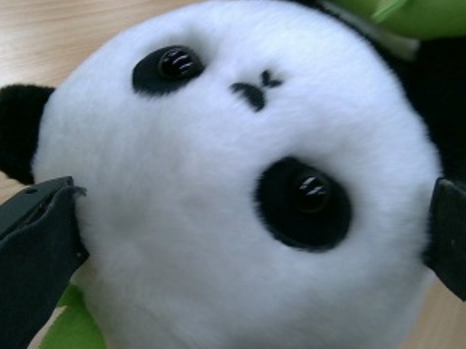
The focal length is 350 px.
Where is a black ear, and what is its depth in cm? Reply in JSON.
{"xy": [13, 124], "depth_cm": 11.0}
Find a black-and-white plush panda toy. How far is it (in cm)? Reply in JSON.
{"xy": [258, 128], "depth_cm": 8.4}
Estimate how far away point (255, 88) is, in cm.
8.6
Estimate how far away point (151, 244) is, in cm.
9.0
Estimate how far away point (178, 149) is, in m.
0.085
